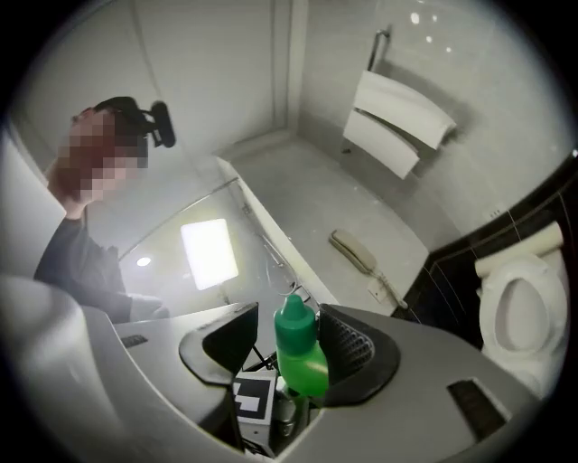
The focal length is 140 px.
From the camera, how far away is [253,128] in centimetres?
78.2

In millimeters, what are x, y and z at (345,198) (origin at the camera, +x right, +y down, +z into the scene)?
(287, -178, 681)

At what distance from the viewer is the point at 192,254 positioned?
725mm

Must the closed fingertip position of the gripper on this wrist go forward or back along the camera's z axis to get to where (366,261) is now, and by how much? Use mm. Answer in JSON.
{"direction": "forward", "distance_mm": 371}

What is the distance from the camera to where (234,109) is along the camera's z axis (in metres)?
0.61

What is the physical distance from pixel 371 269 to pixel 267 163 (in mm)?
795

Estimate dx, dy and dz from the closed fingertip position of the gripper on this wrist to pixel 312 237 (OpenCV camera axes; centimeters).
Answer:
(9.8, -3.1, 47.7)

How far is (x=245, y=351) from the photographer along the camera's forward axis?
0.230 feet

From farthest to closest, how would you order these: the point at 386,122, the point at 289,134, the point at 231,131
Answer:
the point at 289,134
the point at 231,131
the point at 386,122

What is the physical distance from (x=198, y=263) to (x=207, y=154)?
0.70 metres

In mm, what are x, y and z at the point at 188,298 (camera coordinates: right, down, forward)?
(-974, 632, 1039)

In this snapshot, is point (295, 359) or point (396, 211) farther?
point (396, 211)

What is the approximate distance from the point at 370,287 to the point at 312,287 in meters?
0.32

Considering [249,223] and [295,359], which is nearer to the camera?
[295,359]

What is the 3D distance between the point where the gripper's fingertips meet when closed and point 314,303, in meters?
0.91

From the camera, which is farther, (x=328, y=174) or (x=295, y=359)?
(x=328, y=174)

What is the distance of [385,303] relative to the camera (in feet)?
1.51

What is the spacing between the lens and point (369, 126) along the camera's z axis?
17.32 inches

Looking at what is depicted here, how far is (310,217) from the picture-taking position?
62.5cm

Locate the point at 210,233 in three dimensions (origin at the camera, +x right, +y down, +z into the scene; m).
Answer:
(-0.515, 0.010, 0.804)

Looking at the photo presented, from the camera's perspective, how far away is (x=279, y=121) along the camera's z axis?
2.759ft

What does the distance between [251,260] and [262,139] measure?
934 mm

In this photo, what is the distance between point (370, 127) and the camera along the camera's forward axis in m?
0.44

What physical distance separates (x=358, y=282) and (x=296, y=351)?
0.51 metres

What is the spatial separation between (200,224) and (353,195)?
93.0 centimetres

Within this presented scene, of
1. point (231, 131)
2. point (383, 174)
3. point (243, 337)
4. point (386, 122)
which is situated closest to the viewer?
point (243, 337)

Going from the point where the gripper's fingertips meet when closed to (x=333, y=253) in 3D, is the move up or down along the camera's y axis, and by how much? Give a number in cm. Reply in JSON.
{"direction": "down", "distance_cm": 3.6}
